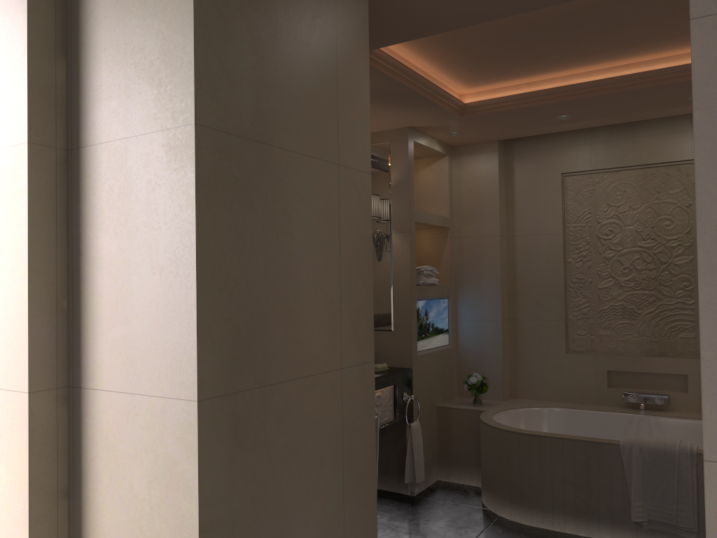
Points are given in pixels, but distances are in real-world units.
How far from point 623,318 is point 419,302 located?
4.75 feet

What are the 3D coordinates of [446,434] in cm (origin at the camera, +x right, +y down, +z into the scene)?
(63, 119, 446)

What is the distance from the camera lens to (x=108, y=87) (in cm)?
159

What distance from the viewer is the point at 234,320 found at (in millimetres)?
1518

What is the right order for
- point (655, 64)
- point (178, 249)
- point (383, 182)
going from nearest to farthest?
1. point (178, 249)
2. point (655, 64)
3. point (383, 182)

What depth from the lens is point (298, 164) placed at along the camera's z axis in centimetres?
176

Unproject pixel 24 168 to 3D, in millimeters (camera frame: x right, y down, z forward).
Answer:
(-851, -256, 1584)

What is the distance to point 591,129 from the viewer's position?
4481 millimetres

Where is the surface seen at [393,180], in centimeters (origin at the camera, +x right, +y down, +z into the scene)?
(24, -61, 429)

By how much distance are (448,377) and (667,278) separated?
1680mm

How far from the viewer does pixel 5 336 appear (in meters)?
1.62

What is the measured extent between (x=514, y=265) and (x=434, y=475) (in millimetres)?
1667

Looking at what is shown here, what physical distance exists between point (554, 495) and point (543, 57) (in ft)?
8.06

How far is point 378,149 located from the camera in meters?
4.35

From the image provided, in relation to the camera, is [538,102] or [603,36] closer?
[603,36]

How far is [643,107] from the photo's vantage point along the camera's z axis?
152 inches

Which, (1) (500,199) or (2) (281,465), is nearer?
(2) (281,465)

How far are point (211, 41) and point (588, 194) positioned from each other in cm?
365

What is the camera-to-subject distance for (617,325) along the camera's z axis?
4394 millimetres

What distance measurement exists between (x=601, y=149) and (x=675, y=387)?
1726 millimetres

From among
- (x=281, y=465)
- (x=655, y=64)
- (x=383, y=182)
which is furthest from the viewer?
(x=383, y=182)

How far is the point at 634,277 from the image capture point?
14.2 ft

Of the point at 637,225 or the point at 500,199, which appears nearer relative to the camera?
the point at 637,225
